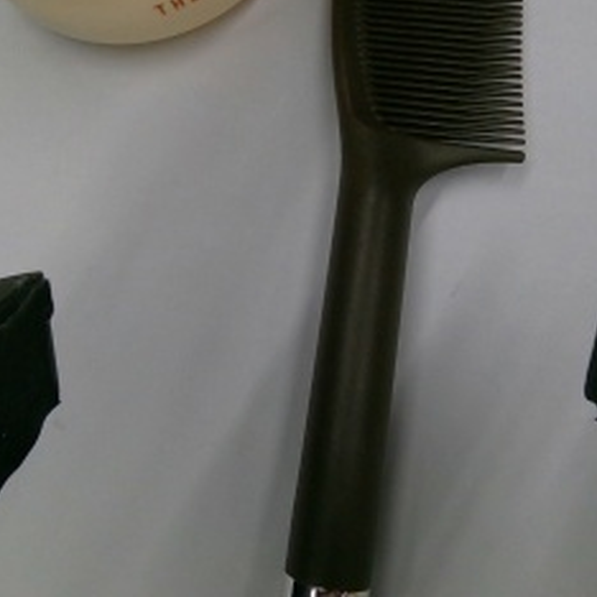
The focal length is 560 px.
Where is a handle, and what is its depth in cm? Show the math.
Position in the image: (335, 503)
Endpoints: (313, 370), (392, 379)
Apparent size = sqrt((392 - 313)^2 + (379 - 370)^2) = 80 px
True size ≈ 1.9 cm
Distance = focal length * true size / apparent size = 560 * 1.9 / 80 = 13.3 cm
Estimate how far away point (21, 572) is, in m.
0.145
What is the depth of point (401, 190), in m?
0.137
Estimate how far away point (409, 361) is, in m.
0.139
